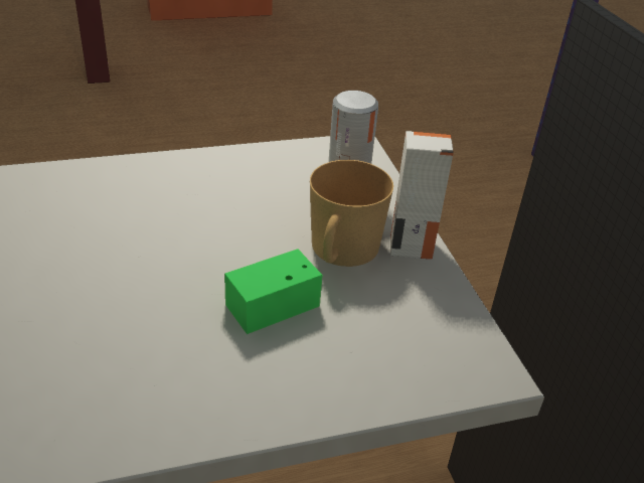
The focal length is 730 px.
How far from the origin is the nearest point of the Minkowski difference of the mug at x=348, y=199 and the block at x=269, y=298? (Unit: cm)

2.1

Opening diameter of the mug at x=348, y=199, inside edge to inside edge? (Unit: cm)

8.9

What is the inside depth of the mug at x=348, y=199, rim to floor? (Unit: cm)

7.9

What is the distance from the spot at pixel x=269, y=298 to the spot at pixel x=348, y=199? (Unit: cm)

19.6

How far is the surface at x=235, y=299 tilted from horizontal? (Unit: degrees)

90

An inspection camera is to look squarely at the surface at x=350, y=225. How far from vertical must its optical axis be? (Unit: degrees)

86

